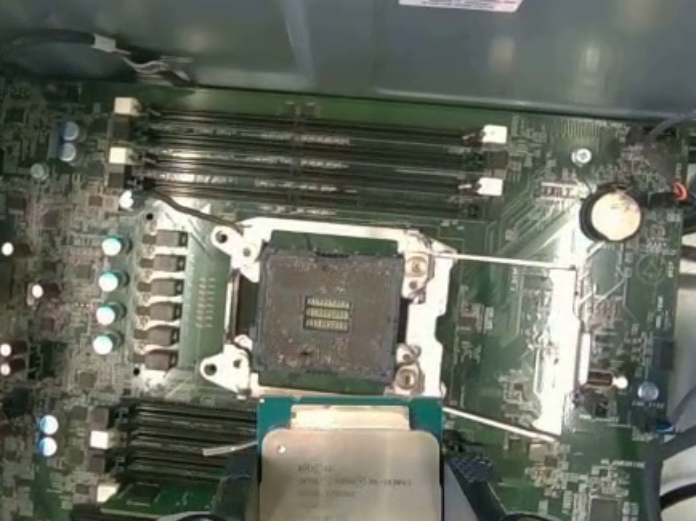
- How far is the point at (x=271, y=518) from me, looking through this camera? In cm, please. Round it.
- 15 centimeters.
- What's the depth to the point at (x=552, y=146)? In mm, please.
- 269 millimeters.
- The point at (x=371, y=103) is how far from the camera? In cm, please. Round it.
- 27 centimeters.
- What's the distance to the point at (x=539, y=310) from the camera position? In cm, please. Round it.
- 27 centimeters.
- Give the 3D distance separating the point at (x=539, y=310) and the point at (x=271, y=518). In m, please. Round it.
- 0.16 meters.
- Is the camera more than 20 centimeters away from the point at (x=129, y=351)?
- Yes.
